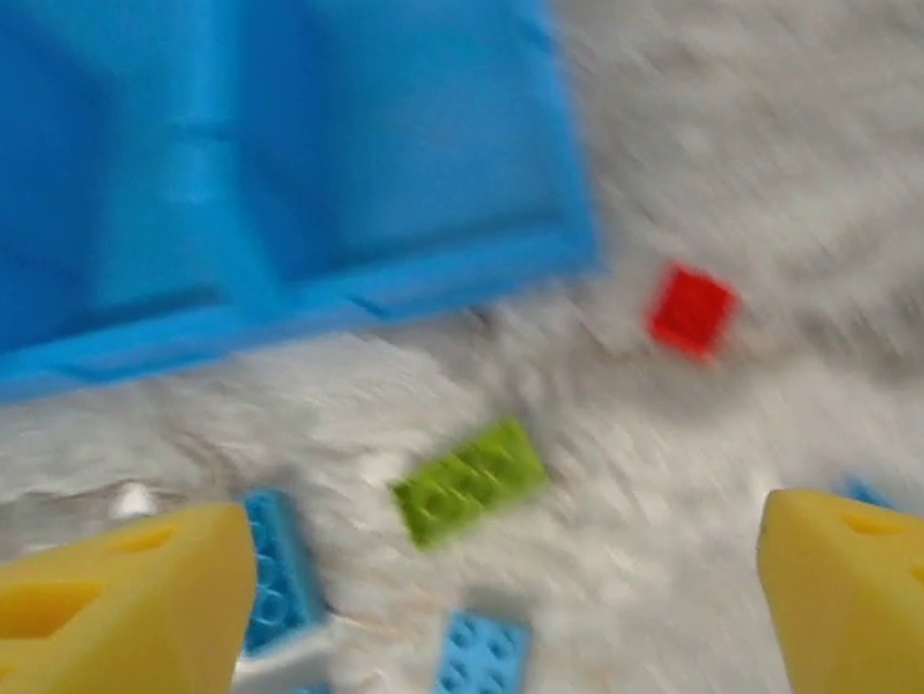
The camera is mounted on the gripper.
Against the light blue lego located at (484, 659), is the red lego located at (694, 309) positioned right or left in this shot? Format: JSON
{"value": "right"}
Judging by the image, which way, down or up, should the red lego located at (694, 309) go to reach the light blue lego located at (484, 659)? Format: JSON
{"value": "down"}
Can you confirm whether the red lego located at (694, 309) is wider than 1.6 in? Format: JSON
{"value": false}
